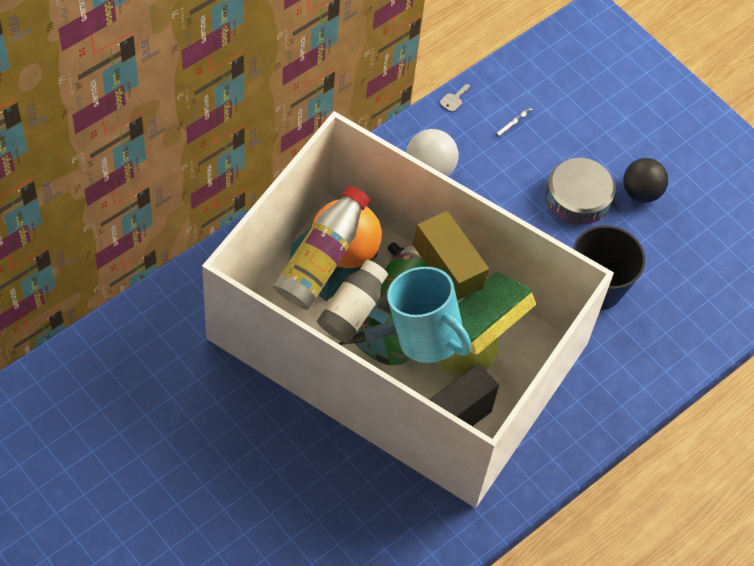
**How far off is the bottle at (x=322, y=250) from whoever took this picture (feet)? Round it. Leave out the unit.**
6

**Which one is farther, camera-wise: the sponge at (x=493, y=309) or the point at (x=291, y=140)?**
point at (x=291, y=140)

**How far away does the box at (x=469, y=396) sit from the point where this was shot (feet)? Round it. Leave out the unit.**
6

